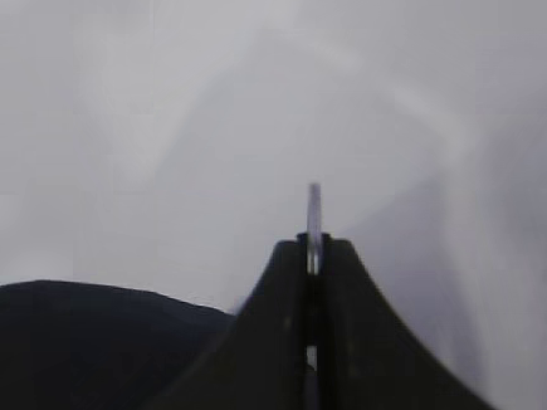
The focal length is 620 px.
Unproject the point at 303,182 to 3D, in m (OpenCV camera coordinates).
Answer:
(0.017, -0.012, 0.349)

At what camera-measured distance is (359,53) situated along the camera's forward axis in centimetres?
35.9

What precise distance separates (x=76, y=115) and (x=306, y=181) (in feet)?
0.533

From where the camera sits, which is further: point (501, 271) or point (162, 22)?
point (162, 22)

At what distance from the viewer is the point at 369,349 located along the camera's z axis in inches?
3.20

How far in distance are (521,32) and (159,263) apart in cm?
24.4

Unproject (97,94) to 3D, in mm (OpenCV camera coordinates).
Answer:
(-113, -71, 404)

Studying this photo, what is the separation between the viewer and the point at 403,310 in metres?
0.315

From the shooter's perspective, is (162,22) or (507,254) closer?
(507,254)

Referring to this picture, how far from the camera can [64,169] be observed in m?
0.397

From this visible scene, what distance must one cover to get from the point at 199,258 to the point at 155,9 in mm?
173

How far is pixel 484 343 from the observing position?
30.0cm

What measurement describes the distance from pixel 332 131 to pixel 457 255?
0.323ft

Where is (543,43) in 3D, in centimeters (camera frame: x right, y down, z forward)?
(15.0, -8.9, 32.9)

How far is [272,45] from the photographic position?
1.239 ft

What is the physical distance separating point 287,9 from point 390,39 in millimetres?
70

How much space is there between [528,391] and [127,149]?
0.856 ft

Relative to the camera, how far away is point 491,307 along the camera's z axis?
0.995 feet

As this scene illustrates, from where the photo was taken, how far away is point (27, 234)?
1.283ft

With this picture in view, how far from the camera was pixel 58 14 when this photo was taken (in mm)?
430

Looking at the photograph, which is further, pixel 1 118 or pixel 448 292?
pixel 1 118
